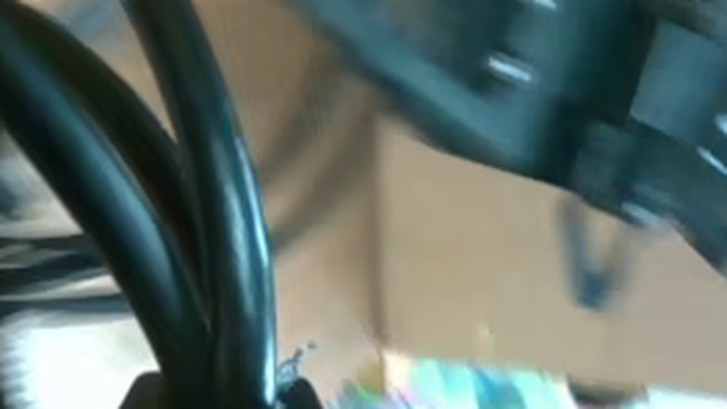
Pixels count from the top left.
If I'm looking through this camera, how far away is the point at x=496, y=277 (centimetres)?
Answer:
93.5cm
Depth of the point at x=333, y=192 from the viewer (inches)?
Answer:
32.9in
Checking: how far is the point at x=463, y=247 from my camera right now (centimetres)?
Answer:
94.0cm
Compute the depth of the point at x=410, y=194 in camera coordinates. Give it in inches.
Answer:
37.2in
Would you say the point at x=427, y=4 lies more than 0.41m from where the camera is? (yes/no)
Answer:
no
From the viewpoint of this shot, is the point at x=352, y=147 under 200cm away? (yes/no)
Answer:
yes
